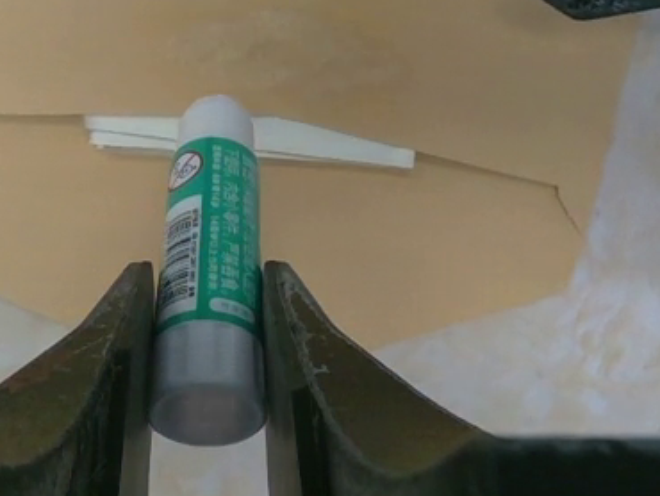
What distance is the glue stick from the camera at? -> 127mm from the camera.
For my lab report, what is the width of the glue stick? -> Maybe 17mm.
